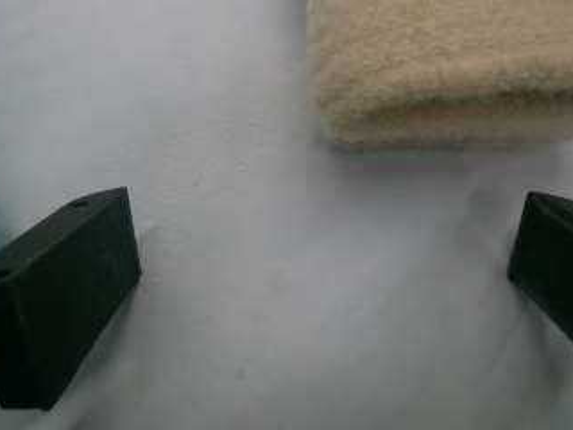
The 3D distance between the cuff located at (493, 61) and pixel (70, 321) comes to 0.090m.
The 3D distance between pixel (208, 63) and pixel (401, 169) comes to 0.070m.
The 3D distance between pixel (570, 156) and pixel (514, 258) comes to 0.044m.
The 3D distance between pixel (409, 266) and pixel (61, 332) comes to 0.075m.
